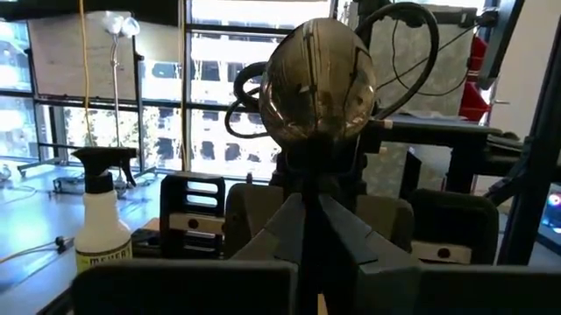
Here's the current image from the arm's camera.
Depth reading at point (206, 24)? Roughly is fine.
Approximately 2.7 m.

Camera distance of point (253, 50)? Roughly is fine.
Approximately 2.7 m.

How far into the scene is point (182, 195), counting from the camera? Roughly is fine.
Approximately 0.2 m.

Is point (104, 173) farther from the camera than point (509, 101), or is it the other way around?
Point (509, 101).

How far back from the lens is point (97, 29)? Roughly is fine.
Approximately 2.5 m.

